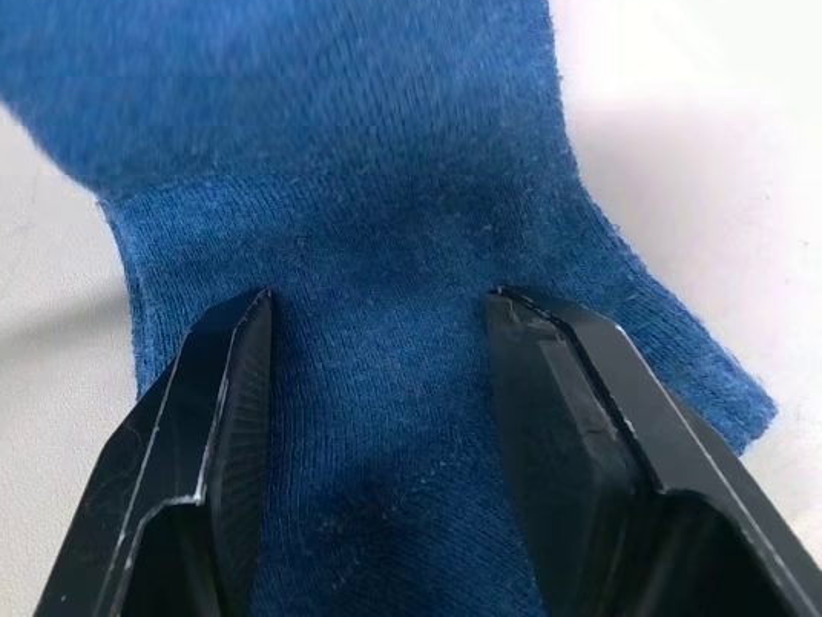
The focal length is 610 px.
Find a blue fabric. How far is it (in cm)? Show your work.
Position in the image: (298, 91)
Edge pixels: (131, 294), (553, 66)
Apparent span = √((553 − 131)² + (294 − 66)²) = 480 px
Physical span ≈ 7.4 cm
Distance = focal length × physical span ÷ apparent span = 610 × 7.4 ÷ 480 = 9.4 cm
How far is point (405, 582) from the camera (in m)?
0.086
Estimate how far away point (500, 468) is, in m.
0.091
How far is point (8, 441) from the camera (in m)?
0.097
